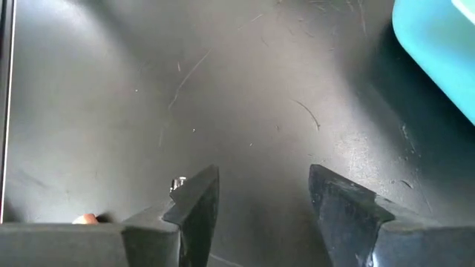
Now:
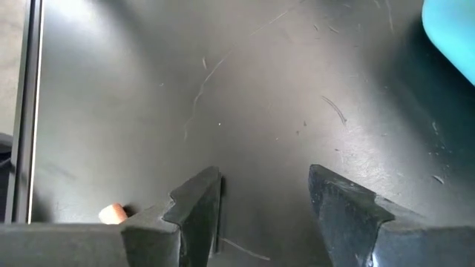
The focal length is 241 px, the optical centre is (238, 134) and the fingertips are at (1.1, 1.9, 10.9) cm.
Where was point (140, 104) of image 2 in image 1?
[117, 109]
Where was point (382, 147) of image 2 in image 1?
[354, 151]
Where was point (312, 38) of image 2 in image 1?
[287, 42]
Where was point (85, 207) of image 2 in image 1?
[60, 216]
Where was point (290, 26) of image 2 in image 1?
[267, 29]
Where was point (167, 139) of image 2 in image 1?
[143, 145]
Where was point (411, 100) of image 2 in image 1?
[383, 105]
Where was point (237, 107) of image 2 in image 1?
[213, 111]
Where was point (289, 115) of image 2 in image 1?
[264, 119]
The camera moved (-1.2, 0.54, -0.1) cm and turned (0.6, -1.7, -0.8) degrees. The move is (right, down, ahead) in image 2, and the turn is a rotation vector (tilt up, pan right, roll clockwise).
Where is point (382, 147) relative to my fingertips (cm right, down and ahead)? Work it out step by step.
In image 1: (354, 151)
Lens distortion: small
With the camera's turn undone = (354, 151) rotated by (-0.6, 1.7, 0.8) degrees = (363, 156)
Disparity in x = 363 - 382 = -19 px
Pixels from centre = 363 - 238 = 125 px
Depth = (focal length · move right - pixels from centre · move ahead) / disparity = (241 · (-1.2) - 125 · (-0.1)) / (-19) = (-289.2 - (-12.5)) / (-19) = -276.7 / (-19) = 14.6 cm
Right of the camera = (x - centre x) · depth / focal length = (382 - 238) · 14.6 / 241 = 8.7 cm
Down from the camera = (y - centre y) · depth / focal length = (147 - 134) · 14.6 / 241 = 0.8 cm
Offset = (right, down, depth) - fingertips = (8.7, 0.8, 14.6) - (1.1, 1.9, 10.9) = (7.6, -1.1, 3.7) cm
Between the fingers? no
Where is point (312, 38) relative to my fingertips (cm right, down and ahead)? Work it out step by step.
In image 1: (287, 42)
Lens distortion: small
With the camera's turn undone = (287, 42) rotated by (-0.6, 1.7, 0.8) degrees = (296, 45)
Disparity in x = 296 - 312 = -16 px
Pixels from centre = 296 - 238 = 58 px
Depth = (focal length · move right - pixels from centre · move ahead) / disparity = (241 · (-1.2) - 58 · (-0.1)) / (-16) = (-289.2 - (-5.8)) / (-16) = -283.4 / (-16) = 17.7 cm
Right of the camera = (x - centre x) · depth / focal length = (312 - 238) · 17.7 / 241 = 5.4 cm
Down from the camera = (y - centre y) · depth / focal length = (38 - 134) · 17.7 / 241 = -7.1 cm
Offset = (right, down, depth) - fingertips = (5.4, -7.1, 17.7) - (1.1, 1.9, 10.9) = (4.3, -9.0, 6.8) cm
Between the fingers? no
